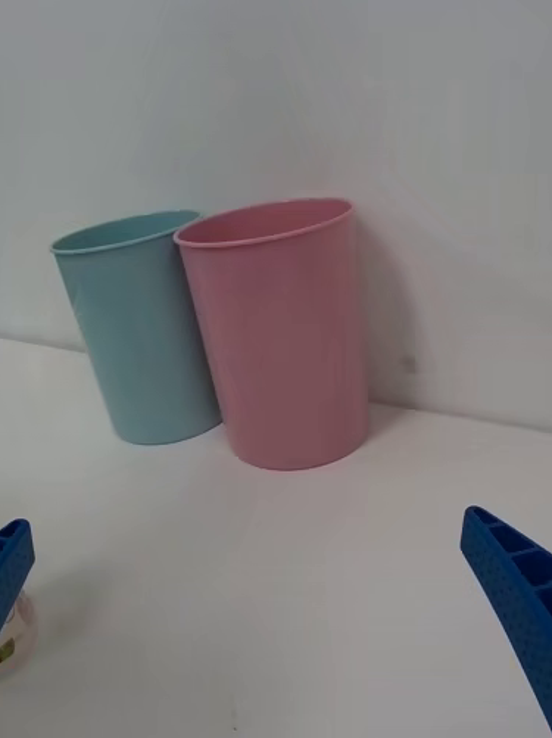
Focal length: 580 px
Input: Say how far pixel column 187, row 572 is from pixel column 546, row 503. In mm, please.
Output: 284 millimetres
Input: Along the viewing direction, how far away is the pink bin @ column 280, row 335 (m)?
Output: 0.488 metres
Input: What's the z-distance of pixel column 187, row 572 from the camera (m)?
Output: 0.447 metres
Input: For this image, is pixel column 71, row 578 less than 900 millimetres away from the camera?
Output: yes
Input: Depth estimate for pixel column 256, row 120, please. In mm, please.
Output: 574 millimetres
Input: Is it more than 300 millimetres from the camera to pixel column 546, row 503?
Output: yes
